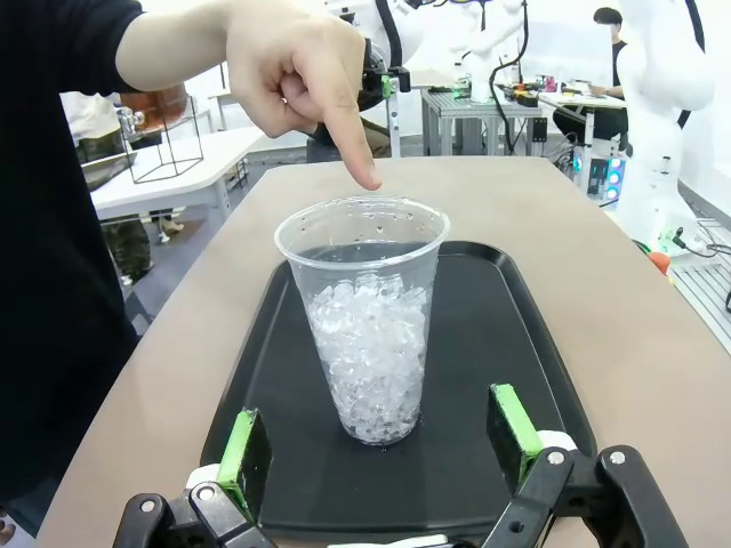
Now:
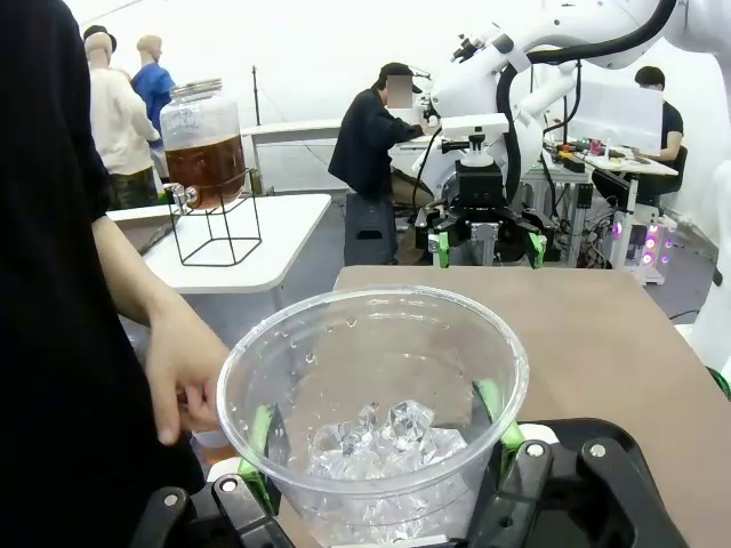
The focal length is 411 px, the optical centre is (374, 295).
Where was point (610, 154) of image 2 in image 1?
[563, 89]
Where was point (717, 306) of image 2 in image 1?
[633, 177]
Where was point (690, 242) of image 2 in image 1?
hidden
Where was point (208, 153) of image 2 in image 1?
hidden
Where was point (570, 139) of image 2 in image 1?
[527, 80]
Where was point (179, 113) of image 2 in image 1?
hidden
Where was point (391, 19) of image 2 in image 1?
out of view
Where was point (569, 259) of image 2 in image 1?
hidden
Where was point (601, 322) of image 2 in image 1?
[501, 186]
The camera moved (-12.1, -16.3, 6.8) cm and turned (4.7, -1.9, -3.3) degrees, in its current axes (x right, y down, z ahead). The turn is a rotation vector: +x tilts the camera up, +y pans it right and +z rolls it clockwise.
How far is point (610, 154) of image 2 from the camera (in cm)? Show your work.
Match in image 1: (563, 89)
Lens distortion: too large to triangulate
Depth ≈ 209.2 cm
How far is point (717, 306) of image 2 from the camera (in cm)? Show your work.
Match in image 1: (633, 177)
Lens distortion: too large to triangulate
Depth ≈ 57.9 cm
